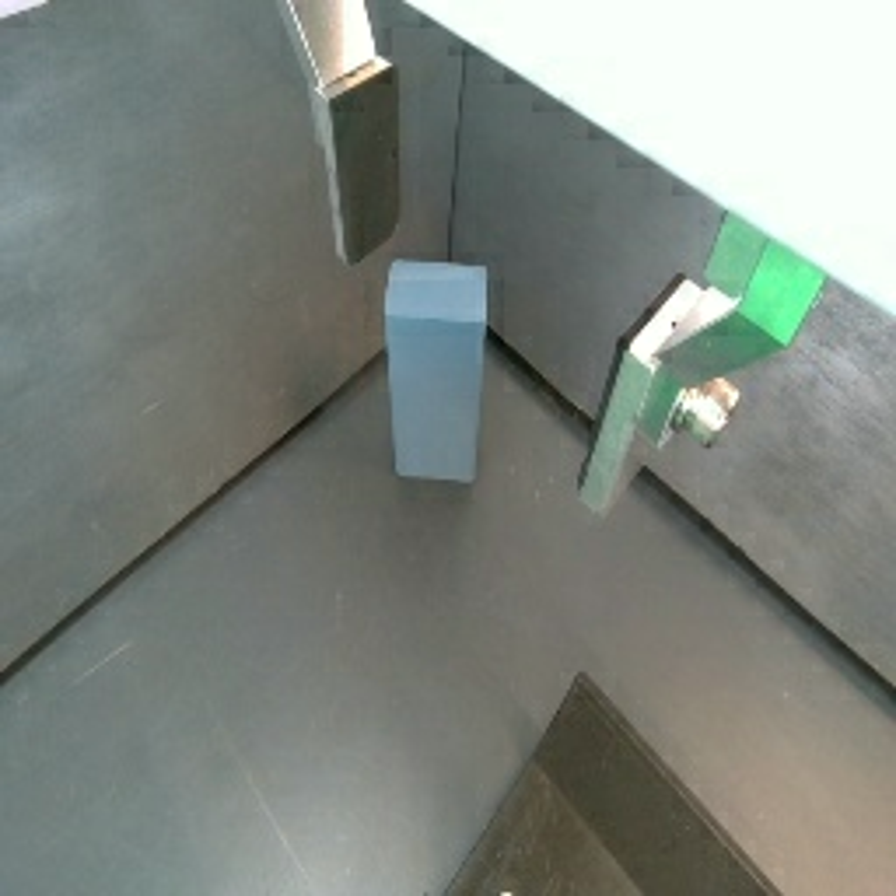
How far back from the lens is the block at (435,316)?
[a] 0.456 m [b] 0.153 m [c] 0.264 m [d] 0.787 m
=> c
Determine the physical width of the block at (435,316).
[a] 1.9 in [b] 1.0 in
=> a
